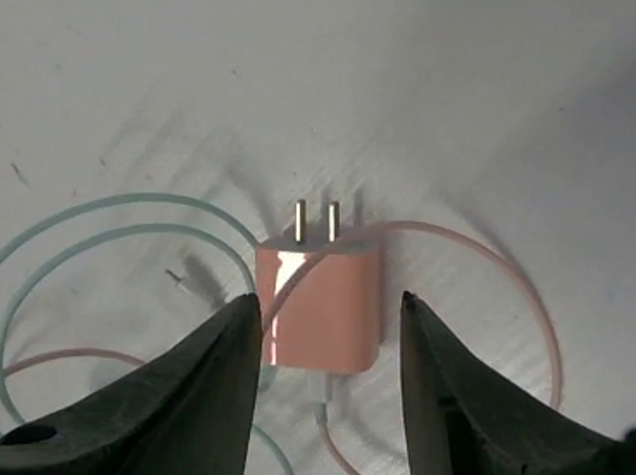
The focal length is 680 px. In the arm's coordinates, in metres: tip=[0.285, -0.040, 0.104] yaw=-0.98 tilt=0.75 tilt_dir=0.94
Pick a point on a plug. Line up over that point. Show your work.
Plug: at (324, 329)
Going straight down, the gripper lands at: (424, 235)
Error right in the picture ≈ -0.029 m
Error up in the picture ≈ -0.030 m
Picture right, in the arm's axes = (cos(yaw), sin(yaw)) = (cos(-0.98), sin(-0.98)) = (0.557, -0.830)
Picture up, in the arm's axes = (-sin(yaw), cos(yaw)) = (0.830, 0.557)
Move = error right · picture right + error up · picture up = -0.029 · (0.557, -0.830) + (-0.030) · (0.830, 0.557) = (-0.041, 0.007) m
New position = tip + move = (0.285, -0.040) + (-0.041, 0.007) = (0.244, -0.033) m
Length of the move = √((-0.041)² + 0.007²) = 0.042 m
Lined up before moving (within 0.02 m)? 0.042 ≥ 0.02, so no
